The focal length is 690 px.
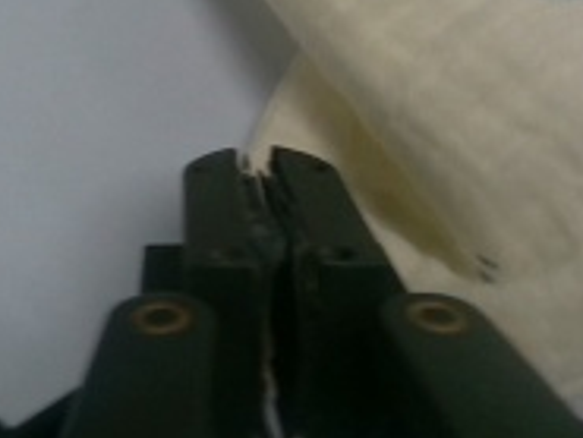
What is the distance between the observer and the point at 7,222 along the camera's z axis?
121 millimetres

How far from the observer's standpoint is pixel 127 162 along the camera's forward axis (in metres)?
0.13

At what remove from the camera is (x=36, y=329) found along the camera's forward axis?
0.385ft

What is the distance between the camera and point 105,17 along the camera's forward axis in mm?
138

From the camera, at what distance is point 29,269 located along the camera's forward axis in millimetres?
120

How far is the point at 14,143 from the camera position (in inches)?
4.96

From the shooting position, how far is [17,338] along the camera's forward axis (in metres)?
0.12

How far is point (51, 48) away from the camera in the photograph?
0.437 feet

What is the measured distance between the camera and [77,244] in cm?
12.4
